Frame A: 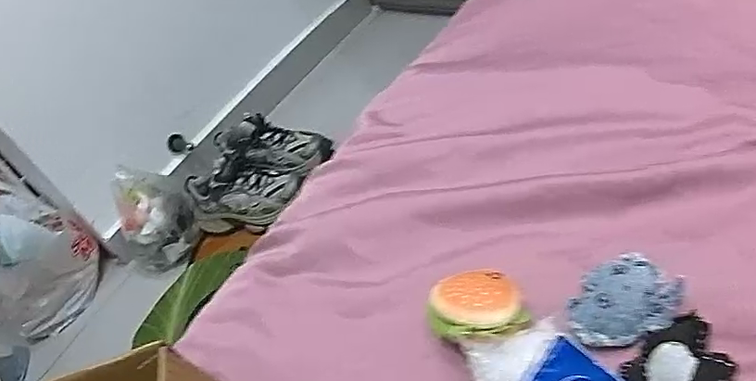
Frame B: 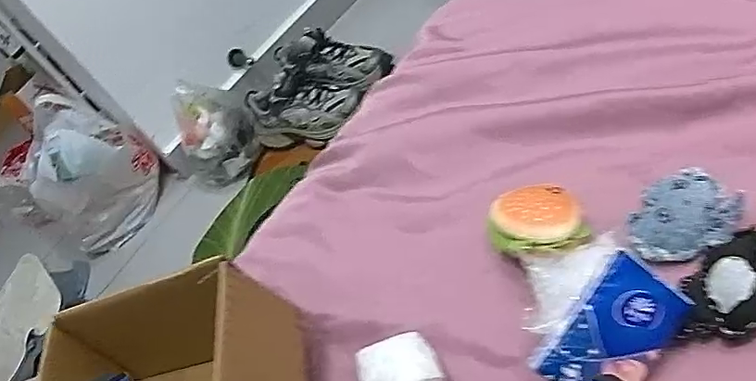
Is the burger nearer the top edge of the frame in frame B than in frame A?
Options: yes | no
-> yes
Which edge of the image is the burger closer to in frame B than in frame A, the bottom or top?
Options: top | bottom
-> top
